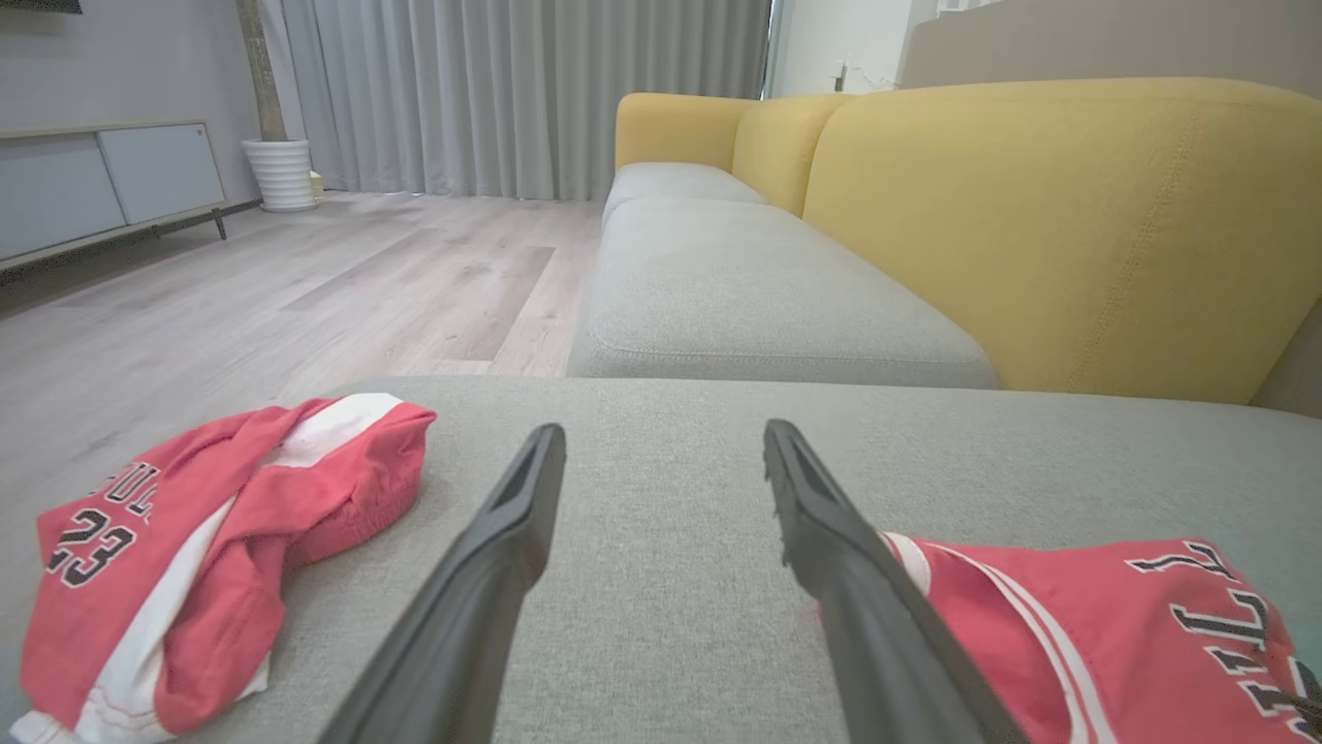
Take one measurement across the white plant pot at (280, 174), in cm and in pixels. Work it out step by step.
True size ~ 28.2 cm
Endpoints: (256, 178), (310, 170)
Apparent size = sqrt((310 - 256)**2 + (178 - 170)**2) = 55 px
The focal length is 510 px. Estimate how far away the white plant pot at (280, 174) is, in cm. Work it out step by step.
Depth = focal length * true size / apparent size = 510 * 28.2 / 55 = 261.5 cm
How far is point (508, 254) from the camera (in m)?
2.211
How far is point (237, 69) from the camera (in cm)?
260.6
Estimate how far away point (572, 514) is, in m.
0.291
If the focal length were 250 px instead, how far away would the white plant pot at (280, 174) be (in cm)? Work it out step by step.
Depth = focal length * true size / apparent size = 250 * 28.2 / 55 = 128.2 cm
